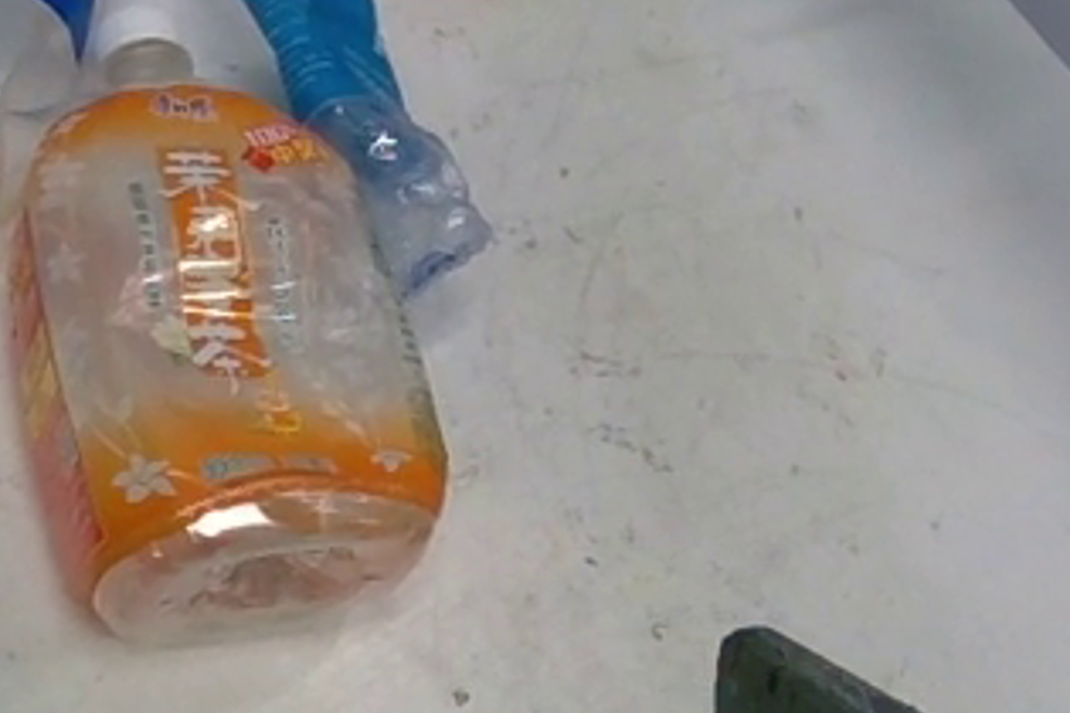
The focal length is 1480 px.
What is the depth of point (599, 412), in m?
0.514
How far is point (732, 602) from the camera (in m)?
0.497
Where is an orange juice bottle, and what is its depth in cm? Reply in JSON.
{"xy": [225, 388], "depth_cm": 38.5}
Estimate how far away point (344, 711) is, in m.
0.433
